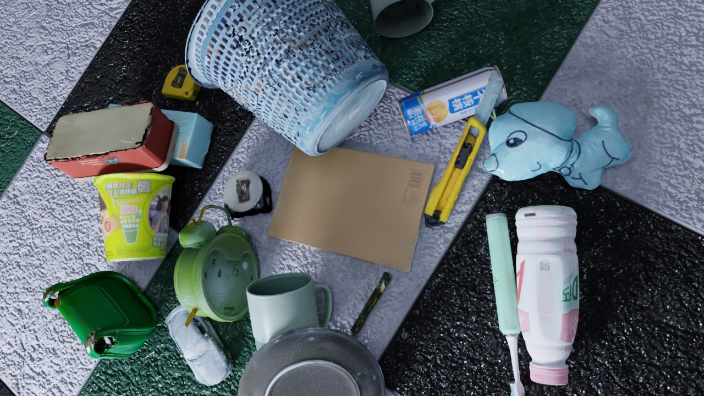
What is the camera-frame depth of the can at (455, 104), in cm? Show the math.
Opposite edges: (400, 110), (500, 73)
Actual span parallel to the image plane ≈ 14.0 cm
Span in the image = √((500 − 400)² + (110 − 73)²) = 107 px
Focal length ≈ 500 px
Depth = focal length × actual span ÷ span in the image = 500 × 14.0 ÷ 107 = 65.4 cm
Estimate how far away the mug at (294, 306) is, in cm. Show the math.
Opposite edges: (250, 318), (330, 291)
Actual span parallel to the image plane ≈ 10.9 cm
Span in the image = √((330 − 250)² + (318 − 291)²) = 84 px
Depth = focal length × actual span ÷ span in the image = 500 × 10.9 ÷ 84 = 64.9 cm
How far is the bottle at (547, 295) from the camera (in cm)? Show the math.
Opposite edges: (547, 204), (547, 384)
Actual span parallel to the image plane ≈ 20.6 cm
Span in the image = 384 − 204 = 180 px
Depth = focal length × actual span ÷ span in the image = 500 × 20.6 ÷ 180 = 57.2 cm
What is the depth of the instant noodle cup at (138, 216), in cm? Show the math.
Opposite edges: (133, 172), (133, 260)
Actual span parallel to the image plane ≈ 12.9 cm
Span in the image = 260 − 172 = 88 px
Depth = focal length × actual span ÷ span in the image = 500 × 12.9 ÷ 88 = 73.3 cm
